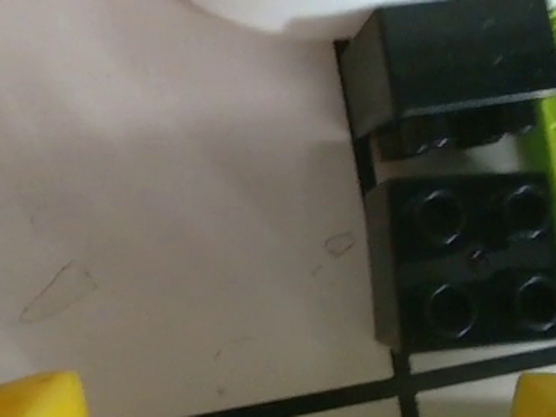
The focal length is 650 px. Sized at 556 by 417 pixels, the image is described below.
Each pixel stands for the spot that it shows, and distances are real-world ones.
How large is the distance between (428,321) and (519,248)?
0.02m

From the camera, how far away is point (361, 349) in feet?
0.43

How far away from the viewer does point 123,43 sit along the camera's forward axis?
134 mm

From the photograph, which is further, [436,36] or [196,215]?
[196,215]

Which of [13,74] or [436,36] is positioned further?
[13,74]

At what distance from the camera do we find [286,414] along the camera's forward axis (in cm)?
13.0

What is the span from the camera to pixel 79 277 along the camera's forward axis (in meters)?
0.13

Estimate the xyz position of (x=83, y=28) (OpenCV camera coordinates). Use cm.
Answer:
(-4.1, -3.8, 13.4)

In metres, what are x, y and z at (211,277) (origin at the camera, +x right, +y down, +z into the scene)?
(-0.013, 0.014, 0.131)

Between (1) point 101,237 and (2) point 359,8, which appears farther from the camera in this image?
(1) point 101,237

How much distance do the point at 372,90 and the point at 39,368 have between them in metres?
0.08

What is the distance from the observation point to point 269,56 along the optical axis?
137 mm

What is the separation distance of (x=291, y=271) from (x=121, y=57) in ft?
0.19

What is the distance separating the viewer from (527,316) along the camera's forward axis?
112 millimetres

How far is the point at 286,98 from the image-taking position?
13.6cm

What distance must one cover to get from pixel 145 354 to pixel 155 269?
0.65 inches

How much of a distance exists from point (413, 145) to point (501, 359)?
0.05 metres

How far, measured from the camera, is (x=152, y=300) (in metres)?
0.13

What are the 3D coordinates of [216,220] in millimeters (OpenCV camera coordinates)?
(-13, 2, 132)

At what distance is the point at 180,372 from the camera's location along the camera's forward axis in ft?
0.42

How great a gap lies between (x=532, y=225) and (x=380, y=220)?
0.089 feet
